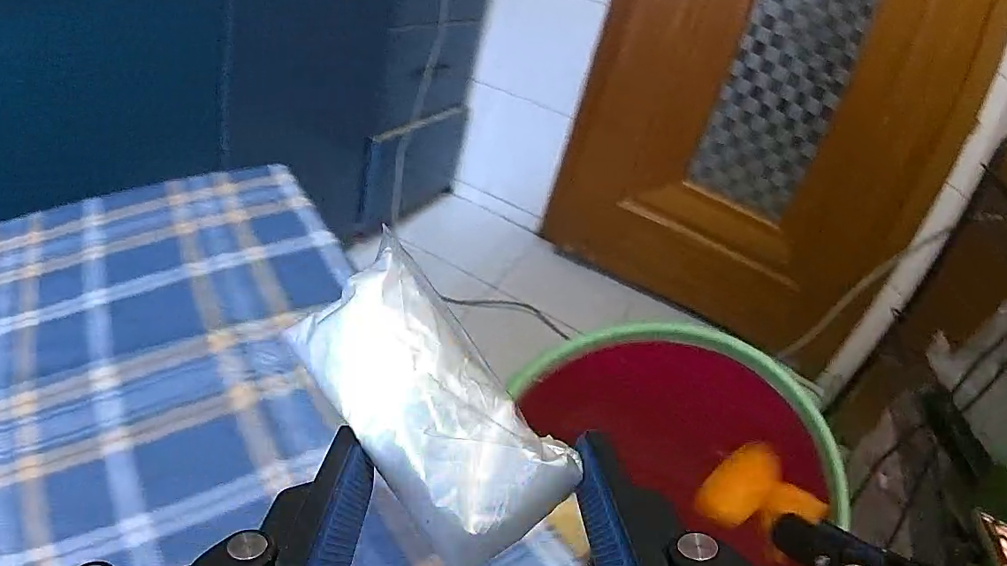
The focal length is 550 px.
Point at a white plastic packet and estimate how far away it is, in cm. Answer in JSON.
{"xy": [390, 356], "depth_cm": 11.2}
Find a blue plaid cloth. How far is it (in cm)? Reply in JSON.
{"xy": [26, 399], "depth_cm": 20.2}
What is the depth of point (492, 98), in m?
1.35
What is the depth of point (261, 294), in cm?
29.8
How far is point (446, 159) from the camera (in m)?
1.41
